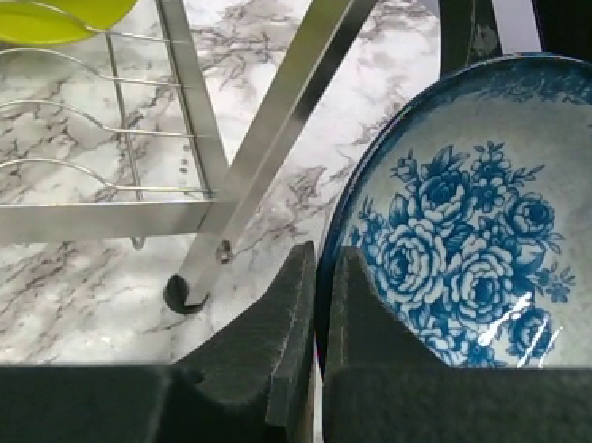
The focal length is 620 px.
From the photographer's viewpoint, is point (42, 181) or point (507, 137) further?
point (42, 181)

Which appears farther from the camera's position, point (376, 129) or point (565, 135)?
point (376, 129)

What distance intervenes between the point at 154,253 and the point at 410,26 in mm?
392

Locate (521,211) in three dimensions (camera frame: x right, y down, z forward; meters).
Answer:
(0.066, -0.003, 0.177)

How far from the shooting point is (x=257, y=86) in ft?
1.55

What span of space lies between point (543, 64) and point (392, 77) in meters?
0.41

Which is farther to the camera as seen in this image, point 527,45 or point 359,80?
point 527,45

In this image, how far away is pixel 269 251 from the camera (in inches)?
15.51

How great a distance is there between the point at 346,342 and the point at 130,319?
26.4 centimetres

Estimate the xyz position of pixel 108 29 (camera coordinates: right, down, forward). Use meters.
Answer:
(-0.110, -0.113, 0.371)

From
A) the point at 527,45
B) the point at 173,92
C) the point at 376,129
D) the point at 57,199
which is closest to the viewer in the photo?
the point at 57,199

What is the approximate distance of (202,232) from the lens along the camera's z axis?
1.029ft

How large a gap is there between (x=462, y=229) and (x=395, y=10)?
0.51 meters

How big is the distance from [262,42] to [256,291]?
22.9 centimetres

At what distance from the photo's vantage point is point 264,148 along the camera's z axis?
25.2 cm

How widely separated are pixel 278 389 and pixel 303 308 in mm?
33

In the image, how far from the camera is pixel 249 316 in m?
0.10

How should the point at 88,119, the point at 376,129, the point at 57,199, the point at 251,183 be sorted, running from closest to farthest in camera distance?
the point at 251,183
the point at 57,199
the point at 88,119
the point at 376,129

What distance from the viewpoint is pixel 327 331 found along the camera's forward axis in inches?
5.12

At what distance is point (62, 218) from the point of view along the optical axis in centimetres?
27.4

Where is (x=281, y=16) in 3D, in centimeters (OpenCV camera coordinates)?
(-1.2, -17.8, 53.6)

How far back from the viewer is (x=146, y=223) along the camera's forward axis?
299 mm

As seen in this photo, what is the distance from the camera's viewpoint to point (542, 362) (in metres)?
0.18
